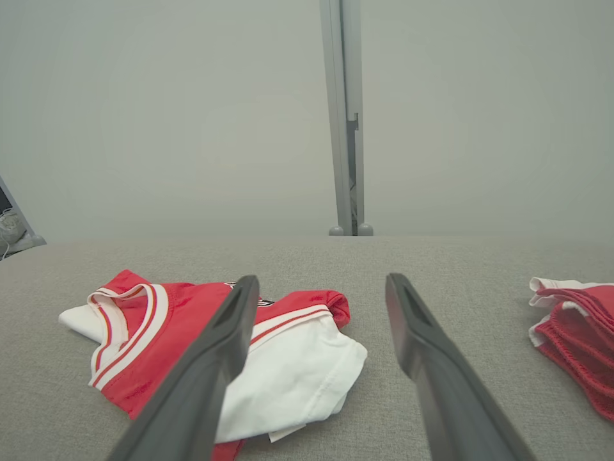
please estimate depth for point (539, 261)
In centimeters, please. 37.9 cm
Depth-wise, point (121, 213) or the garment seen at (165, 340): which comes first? the garment seen at (165, 340)
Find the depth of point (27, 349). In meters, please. 0.331 m
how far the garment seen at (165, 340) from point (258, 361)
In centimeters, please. 9.4 cm
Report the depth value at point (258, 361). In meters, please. 0.214 m
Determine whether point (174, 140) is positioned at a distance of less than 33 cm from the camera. no
